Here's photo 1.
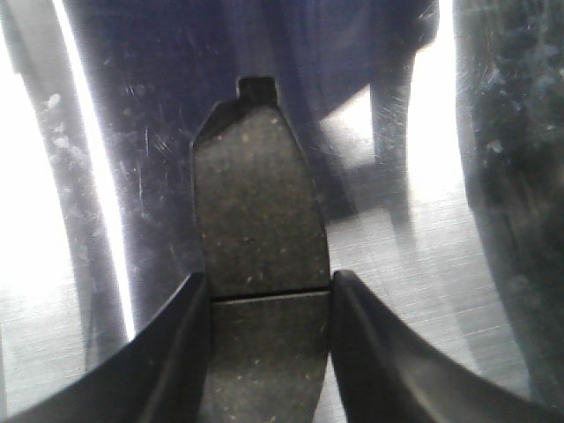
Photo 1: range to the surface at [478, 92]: 32 centimeters
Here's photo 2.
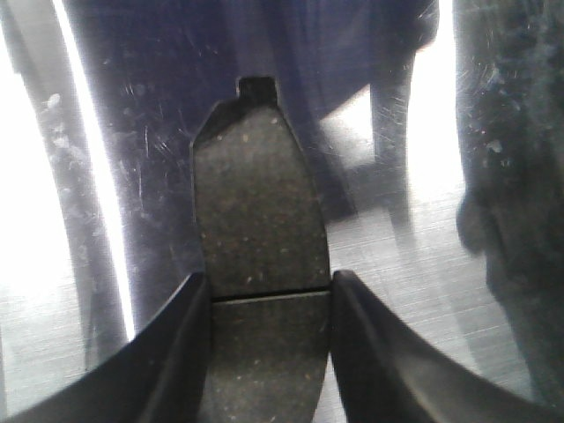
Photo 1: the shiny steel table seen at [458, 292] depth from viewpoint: 28 centimeters
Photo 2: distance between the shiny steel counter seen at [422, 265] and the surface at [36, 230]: 25 centimeters
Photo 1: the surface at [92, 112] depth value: 28 centimeters
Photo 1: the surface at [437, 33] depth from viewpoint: 32 centimeters
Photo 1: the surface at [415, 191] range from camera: 30 centimeters
